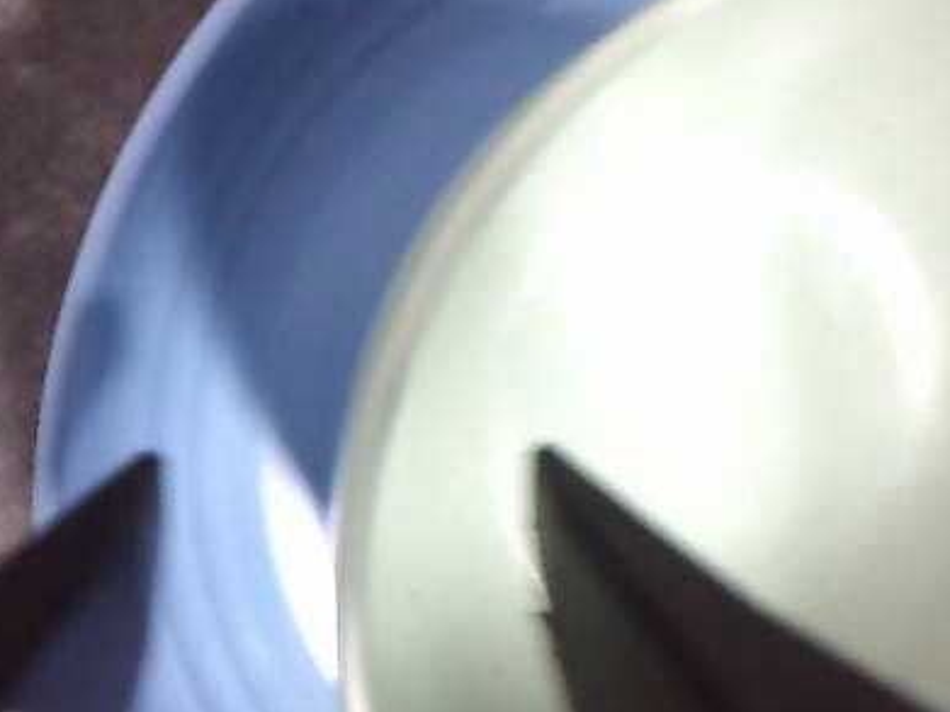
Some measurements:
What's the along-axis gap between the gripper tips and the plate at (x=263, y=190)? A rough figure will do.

approximately 4 cm

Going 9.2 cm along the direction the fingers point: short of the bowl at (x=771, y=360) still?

no

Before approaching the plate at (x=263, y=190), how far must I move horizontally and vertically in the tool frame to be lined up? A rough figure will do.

1 cm to the left / 2 cm up

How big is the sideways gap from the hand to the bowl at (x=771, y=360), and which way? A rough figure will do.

6 cm to the right

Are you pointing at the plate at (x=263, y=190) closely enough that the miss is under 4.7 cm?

yes

